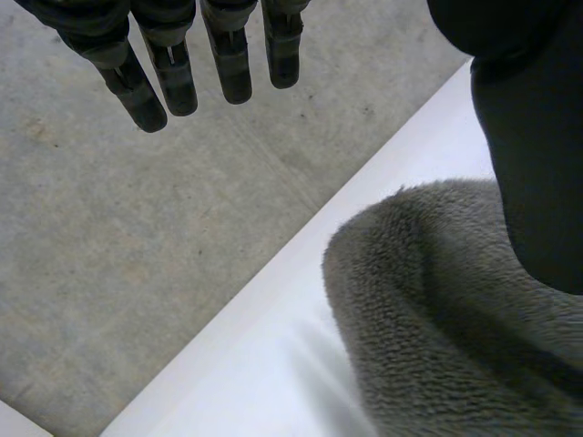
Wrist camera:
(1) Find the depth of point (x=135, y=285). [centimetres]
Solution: Approx. 59.0 centimetres
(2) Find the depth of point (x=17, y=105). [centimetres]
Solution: Approx. 52.6 centimetres
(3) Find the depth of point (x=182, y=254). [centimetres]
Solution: Approx. 61.1 centimetres
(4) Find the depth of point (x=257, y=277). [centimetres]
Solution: Approx. 63.8 centimetres
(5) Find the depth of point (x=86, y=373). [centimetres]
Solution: Approx. 57.5 centimetres
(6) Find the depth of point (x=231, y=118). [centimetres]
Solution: Approx. 62.4 centimetres
